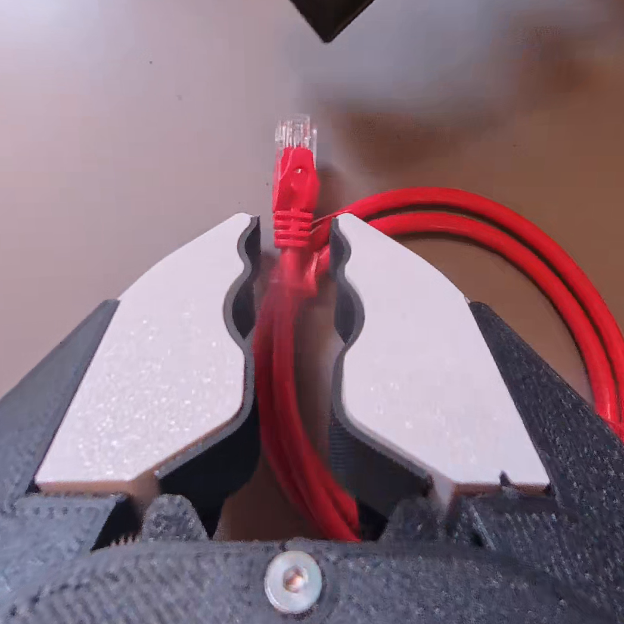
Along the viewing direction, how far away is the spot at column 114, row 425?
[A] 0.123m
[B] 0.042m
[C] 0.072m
C
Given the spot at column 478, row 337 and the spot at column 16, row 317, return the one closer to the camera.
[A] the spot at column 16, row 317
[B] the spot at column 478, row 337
B
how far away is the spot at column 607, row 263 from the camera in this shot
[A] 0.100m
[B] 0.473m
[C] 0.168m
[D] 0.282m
C
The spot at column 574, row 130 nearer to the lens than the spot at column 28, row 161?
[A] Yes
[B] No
B
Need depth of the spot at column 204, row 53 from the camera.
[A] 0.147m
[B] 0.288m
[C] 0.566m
A
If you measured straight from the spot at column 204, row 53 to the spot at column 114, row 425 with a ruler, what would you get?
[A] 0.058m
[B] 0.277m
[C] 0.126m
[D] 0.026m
C
